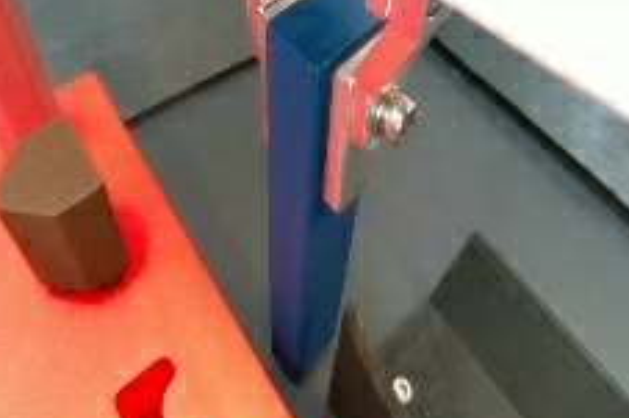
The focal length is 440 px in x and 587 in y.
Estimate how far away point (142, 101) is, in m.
0.324
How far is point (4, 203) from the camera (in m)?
0.162
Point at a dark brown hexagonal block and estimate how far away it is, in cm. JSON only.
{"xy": [51, 197], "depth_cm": 16.4}
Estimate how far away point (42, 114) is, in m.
0.214
